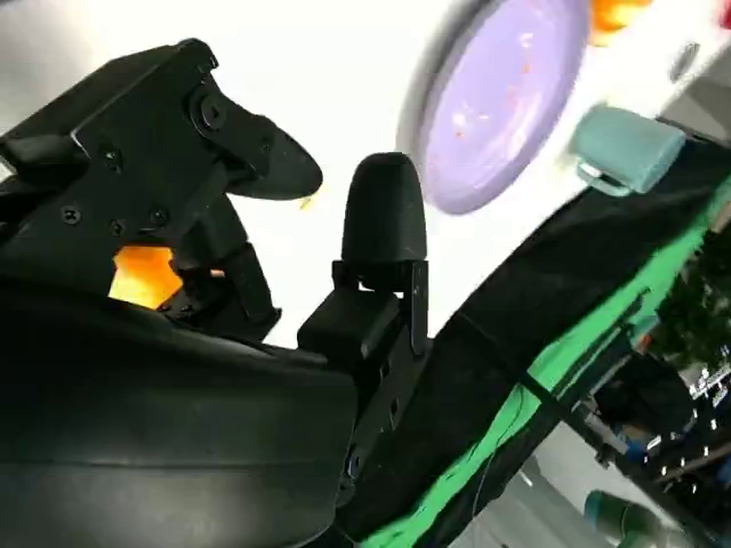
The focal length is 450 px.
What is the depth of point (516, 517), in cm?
154.0
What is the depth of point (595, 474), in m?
1.540
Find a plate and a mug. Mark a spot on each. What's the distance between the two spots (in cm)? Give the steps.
Plate: at (492, 102), depth ≈ 37.7 cm
Mug: at (625, 148), depth ≈ 50.4 cm
Offset in the image plane ≈ 18.7 cm
Depth offset = 50.4 − 37.7 = 12.7 cm
Straight-line distance = √(offset in the image plane² + depth offset²) = √(18.7² + 12.7²) = 22.6 cm
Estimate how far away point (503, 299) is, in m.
0.935
